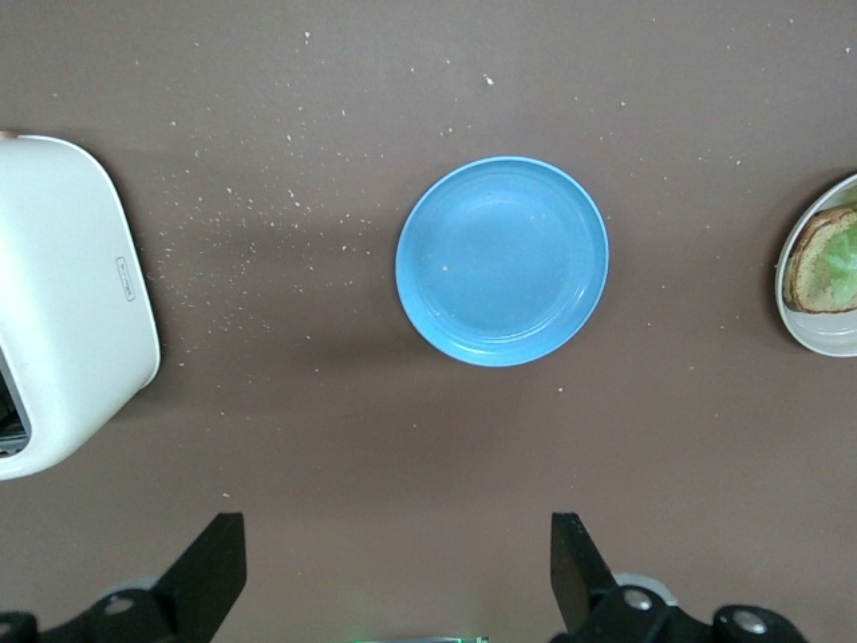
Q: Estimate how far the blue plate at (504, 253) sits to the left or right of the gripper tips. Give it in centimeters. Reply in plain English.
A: 7.7 centimeters right, more or less.
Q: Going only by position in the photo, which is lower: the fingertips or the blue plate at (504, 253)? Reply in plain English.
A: In the photo, the fingertips appear lower than the blue plate at (504, 253).
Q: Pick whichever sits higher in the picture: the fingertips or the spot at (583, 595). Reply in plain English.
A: The fingertips are higher in the picture.
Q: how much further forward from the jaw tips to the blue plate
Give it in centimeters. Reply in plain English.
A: Approximately 33.9 centimeters.
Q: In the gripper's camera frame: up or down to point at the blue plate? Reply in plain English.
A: Up.
